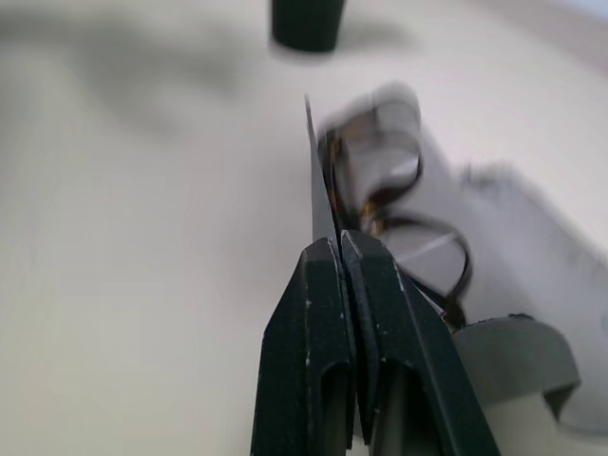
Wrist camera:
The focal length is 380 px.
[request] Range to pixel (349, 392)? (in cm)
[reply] 6.0
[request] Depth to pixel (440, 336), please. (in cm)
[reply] 6.2
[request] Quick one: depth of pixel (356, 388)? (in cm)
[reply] 6.3
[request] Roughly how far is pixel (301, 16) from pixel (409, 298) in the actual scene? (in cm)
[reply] 29.4
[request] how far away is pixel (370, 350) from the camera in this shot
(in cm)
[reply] 6.1
